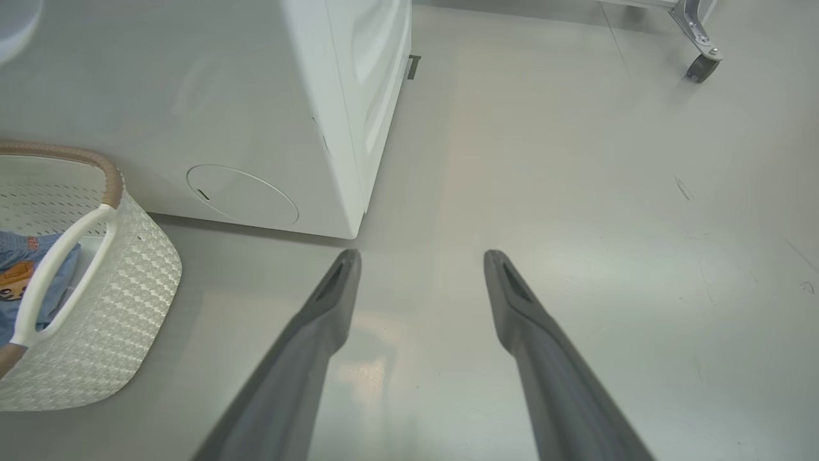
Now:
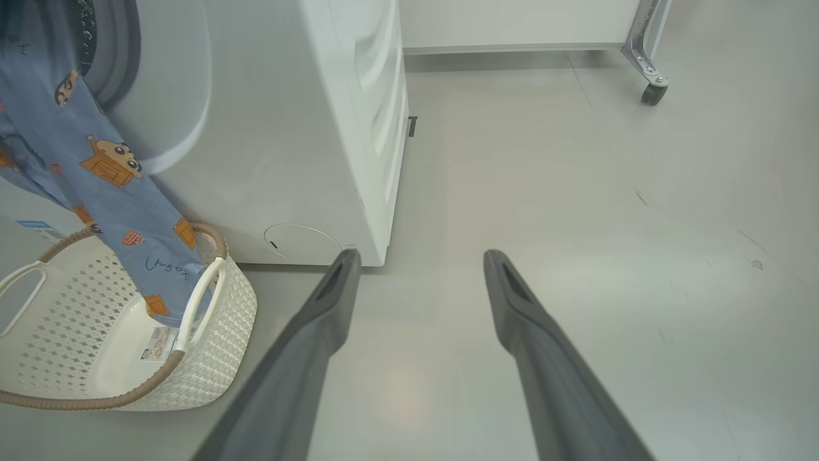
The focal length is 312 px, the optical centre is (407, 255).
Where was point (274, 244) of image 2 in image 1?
[203, 194]
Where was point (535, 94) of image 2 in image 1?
[564, 49]
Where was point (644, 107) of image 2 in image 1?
[689, 84]
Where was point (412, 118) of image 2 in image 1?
[414, 57]
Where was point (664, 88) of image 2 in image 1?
[716, 62]
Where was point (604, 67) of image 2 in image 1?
[644, 31]
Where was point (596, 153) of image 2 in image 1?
[630, 128]
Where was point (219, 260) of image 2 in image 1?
[104, 208]
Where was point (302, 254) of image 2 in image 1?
[245, 211]
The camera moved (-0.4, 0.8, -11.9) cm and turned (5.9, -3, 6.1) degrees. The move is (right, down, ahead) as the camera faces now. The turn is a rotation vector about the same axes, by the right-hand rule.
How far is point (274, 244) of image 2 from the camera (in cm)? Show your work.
Same point in image 1: (203, 194)
Lens distortion: small
With the camera's turn undone = (203, 194) rotated by (-5.9, 3, -6.1) degrees = (224, 248)
Shift in x = 224 - 274 = -50 px
Pixels from centre = 224 - 407 = -183 px
Depth = (focal length * move right - pixels from centre * move ahead) / shift = (312 * (-0.4) - (-183) * (-11.9)) / (-50) = (-124.8 - 2177.7) / (-50) = -2302.5 / (-50) = 46.0 cm
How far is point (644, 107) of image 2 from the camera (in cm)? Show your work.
Same point in image 1: (689, 84)
Lens distortion: too large to triangulate
Depth ~ 73.7 cm
